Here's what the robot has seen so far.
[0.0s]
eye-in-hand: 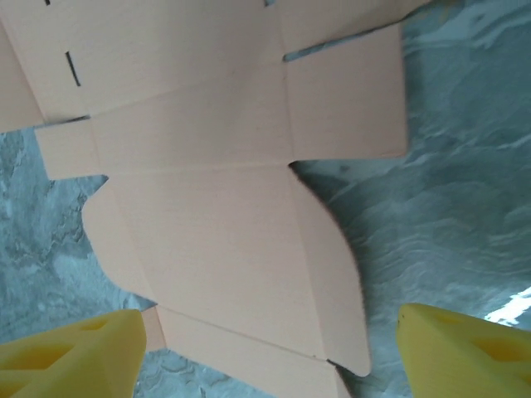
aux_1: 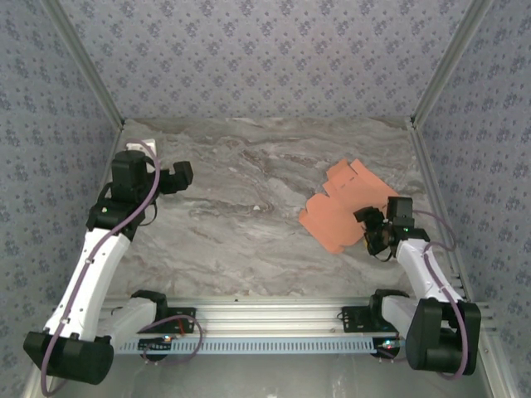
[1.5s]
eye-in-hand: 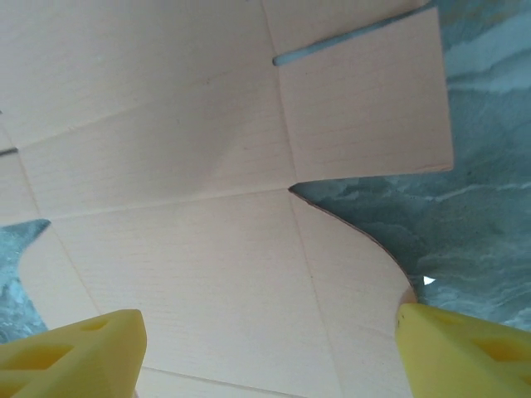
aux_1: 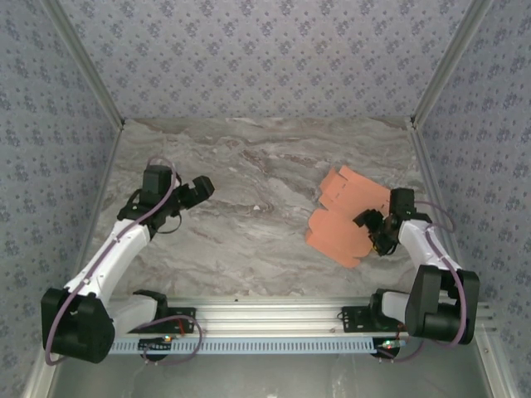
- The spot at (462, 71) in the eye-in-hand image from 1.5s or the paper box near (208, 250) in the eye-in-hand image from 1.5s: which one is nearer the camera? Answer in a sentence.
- The nearer one is the spot at (462, 71) in the eye-in-hand image from 1.5s.
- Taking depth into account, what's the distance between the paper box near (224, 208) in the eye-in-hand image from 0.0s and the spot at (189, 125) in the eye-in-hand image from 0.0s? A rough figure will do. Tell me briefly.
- 4 centimetres or so.
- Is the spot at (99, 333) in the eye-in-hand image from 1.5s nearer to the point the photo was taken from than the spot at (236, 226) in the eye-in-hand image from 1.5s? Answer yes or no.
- Yes.
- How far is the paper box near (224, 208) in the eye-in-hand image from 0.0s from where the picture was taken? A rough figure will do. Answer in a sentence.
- The paper box near (224, 208) in the eye-in-hand image from 0.0s sits about 16 centimetres away.
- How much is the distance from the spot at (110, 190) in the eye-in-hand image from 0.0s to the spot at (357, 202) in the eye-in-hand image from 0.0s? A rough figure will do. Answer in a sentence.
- The distance is about 17 centimetres.
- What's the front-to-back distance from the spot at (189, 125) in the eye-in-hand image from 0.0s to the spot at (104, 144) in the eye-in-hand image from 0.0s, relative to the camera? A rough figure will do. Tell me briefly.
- Roughly 5 centimetres farther from the camera.
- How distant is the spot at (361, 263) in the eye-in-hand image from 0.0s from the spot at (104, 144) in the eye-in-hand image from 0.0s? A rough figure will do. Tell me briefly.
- Estimated: 17 centimetres.
